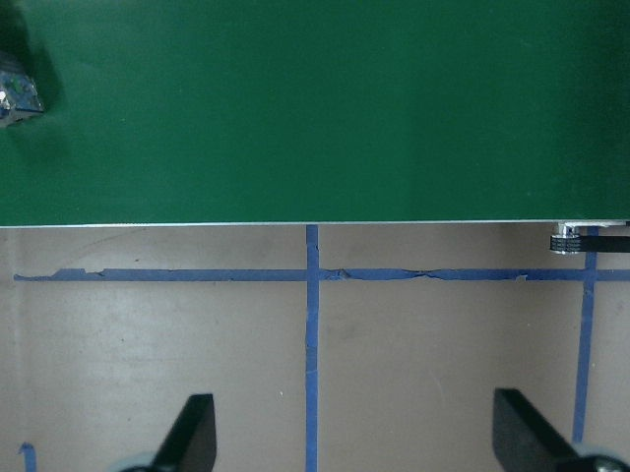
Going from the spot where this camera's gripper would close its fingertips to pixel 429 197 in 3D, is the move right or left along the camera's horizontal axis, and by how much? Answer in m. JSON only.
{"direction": "right", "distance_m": 0.063}

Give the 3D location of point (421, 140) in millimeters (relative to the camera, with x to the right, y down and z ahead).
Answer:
(68, -62, 305)

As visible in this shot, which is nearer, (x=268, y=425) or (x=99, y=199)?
(x=99, y=199)

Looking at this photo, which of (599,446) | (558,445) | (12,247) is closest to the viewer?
(558,445)

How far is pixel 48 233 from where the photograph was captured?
37.5 cm

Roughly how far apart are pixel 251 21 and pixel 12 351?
13.21 inches

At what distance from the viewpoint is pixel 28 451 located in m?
0.395

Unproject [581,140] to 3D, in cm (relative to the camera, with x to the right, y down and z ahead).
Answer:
(17.6, -6.3, 30.6)

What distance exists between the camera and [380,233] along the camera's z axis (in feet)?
1.253

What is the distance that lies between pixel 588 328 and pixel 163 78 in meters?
0.396

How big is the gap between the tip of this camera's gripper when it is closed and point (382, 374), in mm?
247

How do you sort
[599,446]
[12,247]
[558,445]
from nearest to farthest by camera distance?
[558,445], [12,247], [599,446]

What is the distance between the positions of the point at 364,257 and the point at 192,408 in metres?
0.264

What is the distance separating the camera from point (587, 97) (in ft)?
0.998

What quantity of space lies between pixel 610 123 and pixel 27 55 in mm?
390

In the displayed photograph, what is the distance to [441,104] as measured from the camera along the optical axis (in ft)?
0.995

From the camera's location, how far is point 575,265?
38.8 cm

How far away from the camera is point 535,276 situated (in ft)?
1.277

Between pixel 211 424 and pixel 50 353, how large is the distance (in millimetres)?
318

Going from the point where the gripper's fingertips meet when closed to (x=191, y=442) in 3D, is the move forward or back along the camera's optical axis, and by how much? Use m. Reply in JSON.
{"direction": "back", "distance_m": 0.042}

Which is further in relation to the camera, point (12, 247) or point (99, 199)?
point (12, 247)

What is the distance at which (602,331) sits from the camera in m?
0.396

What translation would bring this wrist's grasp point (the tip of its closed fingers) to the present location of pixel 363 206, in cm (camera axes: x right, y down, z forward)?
(1.8, -7.8, 14.8)

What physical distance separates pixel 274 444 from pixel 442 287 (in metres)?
0.202

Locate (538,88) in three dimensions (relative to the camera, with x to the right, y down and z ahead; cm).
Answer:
(14.6, -9.7, 30.3)

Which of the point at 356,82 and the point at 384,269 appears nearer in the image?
the point at 356,82

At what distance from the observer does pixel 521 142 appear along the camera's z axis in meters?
0.306
